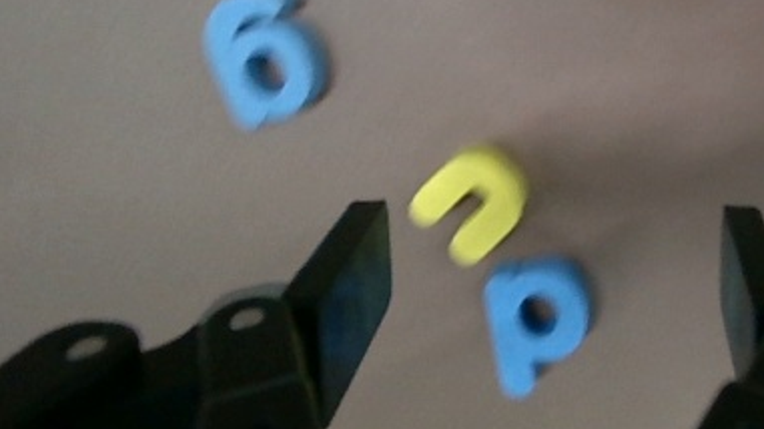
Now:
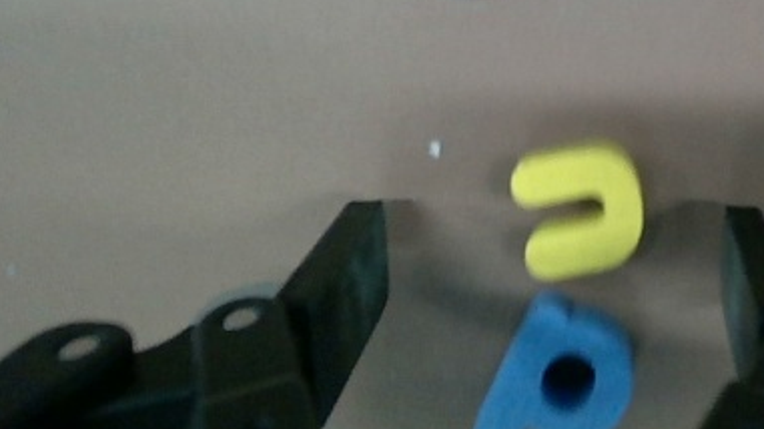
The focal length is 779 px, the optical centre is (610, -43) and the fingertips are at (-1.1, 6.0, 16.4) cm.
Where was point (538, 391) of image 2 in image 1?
[522, 332]
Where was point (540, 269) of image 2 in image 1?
[468, 256]
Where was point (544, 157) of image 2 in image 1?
[426, 185]
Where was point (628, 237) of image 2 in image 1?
[513, 210]
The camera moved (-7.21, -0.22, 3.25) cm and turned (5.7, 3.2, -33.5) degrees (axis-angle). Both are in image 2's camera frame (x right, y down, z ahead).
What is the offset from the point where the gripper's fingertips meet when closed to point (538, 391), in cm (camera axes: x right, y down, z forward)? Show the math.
Same point in image 1: (522, 332)
Lens distortion: small
Corrected for the turn = (522, 332) rotated by (-5.7, -3.2, 33.5) degrees = (246, 301)
Parallax in x = 246 - 538 = -292 px
Pixels from centre = 246 - 610 = -364 px
Depth = (focal length * move right - pixels from centre * move ahead) / parallax = (779 * (-7.21) - (-364) * 3.25) / (-292) = (-5616.59 - (-1183)) / (-292) = -4433.59 / (-292) = 15.2 cm
Right of the camera = (x - centre x) * depth / focal length = (538 - 610) * 15.2 / 779 = -1.4 cm
Down from the camera = (y - centre y) * depth / focal length = (391 - (-43)) * 15.2 / 779 = 8.5 cm
From the fingertips = (right, down, depth) - fingertips = (-1.4, 8.5, 15.2) - (-1.1, 6.0, 16.4) = (-0.3, 2.5, -1.2) cm
Between the fingers? no
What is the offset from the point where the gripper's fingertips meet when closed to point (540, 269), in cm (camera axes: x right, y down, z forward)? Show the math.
Same point in image 1: (468, 256)
Lens distortion: small
Corrected for the turn = (468, 256) rotated by (-5.7, -3.2, 33.5) degrees = (246, 200)
Parallax in x = 246 - 540 = -294 px
Pixels from centre = 246 - 610 = -364 px
Depth = (focal length * move right - pixels from centre * move ahead) / parallax = (779 * (-7.21) - (-364) * 3.25) / (-294) = (-5616.59 - (-1183)) / (-294) = -4433.59 / (-294) = 15.1 cm
Right of the camera = (x - centre x) * depth / focal length = (540 - 610) * 15.1 / 779 = -1.4 cm
Down from the camera = (y - centre y) * depth / focal length = (269 - (-43)) * 15.1 / 779 = 6.0 cm
From the fingertips = (right, down, depth) - fingertips = (-1.4, 6.0, 15.1) - (-1.1, 6.0, 16.4) = (-0.3, 0.0, -1.3) cm
Between the fingers? yes
